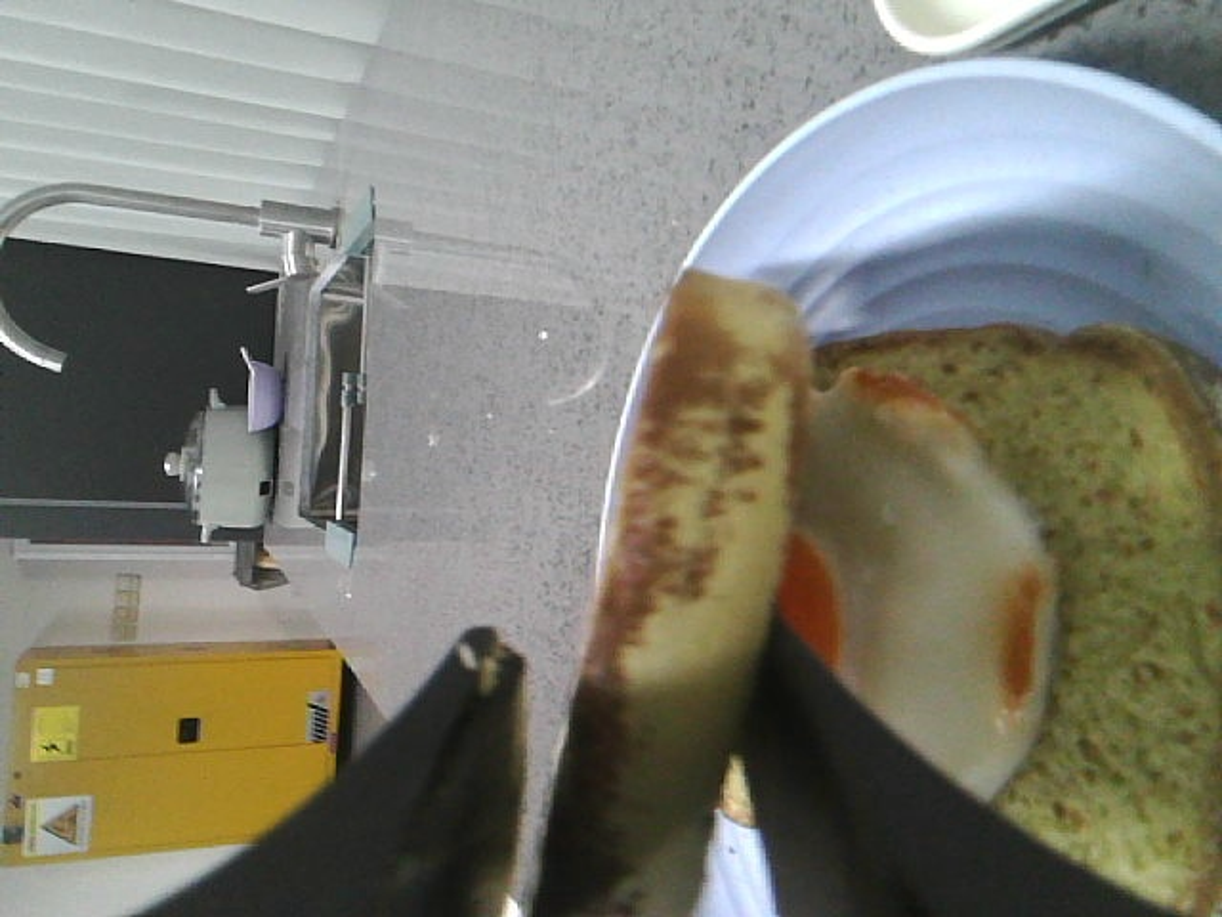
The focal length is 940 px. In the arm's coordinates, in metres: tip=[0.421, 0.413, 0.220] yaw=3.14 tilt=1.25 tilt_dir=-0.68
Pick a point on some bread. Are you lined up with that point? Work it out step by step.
Bread: at (701, 511)
Going straight down, the gripper lands at: (1016, 691)
Error right in the image ≈ 0.024 m (as if seen from straight overhead; perspective puts the point's pixel left of the landing spot)
Error up in the image ≈ 0.018 m
Image right, in the arm's axes = (cos(yaw), sin(yaw)) = (cos(3.14), sin(3.14)) = (-1.000, 0.002)
Image up, in the arm's axes = (-sin(yaw), cos(yaw)) = (-0.002, -1.000)
Move = error right × image right + error up × image up = 0.024 × (-1.000, 0.002) + 0.018 × (-0.002, -1.000) = (-0.024, -0.018) m
Goal = tip + move = (0.421, 0.413) + (-0.024, -0.018) = (0.397, 0.395) m
Distance to move = √((-0.024)² + (-0.018)²) = 0.030 m
Lined up (within 0.02 m)? 0.030 ≥ 0.02, so no
